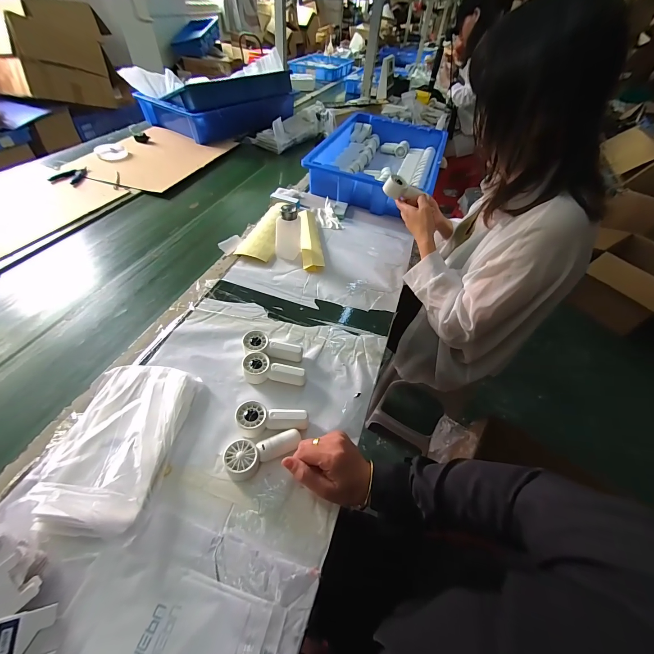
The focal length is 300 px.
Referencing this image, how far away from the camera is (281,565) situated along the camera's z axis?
36.1cm

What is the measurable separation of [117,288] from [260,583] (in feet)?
2.040

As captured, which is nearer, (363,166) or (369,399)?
(369,399)

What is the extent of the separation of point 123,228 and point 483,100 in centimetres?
90.0

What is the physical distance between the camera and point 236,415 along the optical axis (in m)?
0.449

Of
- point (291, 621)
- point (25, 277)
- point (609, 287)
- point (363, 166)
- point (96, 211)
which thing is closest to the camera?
point (291, 621)

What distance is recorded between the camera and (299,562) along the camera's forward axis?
36.5cm

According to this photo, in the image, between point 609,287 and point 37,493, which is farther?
point 609,287

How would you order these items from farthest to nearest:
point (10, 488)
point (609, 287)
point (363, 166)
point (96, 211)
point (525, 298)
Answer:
1. point (609, 287)
2. point (363, 166)
3. point (96, 211)
4. point (525, 298)
5. point (10, 488)

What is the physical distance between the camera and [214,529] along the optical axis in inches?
14.92

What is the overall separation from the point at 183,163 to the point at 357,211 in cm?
73.7

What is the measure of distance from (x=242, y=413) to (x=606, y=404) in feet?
6.482

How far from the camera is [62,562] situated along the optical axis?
0.344 m

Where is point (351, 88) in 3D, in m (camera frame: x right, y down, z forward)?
(0.175, -1.677, 2.088)

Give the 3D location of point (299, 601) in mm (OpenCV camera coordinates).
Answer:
(-31, 317, 342)

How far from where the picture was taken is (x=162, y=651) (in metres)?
0.308

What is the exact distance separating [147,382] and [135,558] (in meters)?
0.235

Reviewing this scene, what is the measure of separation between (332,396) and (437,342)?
0.376 m

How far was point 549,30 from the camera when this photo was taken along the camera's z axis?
0.390m

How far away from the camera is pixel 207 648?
1.017 ft

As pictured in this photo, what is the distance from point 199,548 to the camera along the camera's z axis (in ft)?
1.194

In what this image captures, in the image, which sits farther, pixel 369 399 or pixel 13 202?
pixel 13 202

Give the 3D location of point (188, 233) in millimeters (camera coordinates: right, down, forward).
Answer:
(-379, -257, 817)
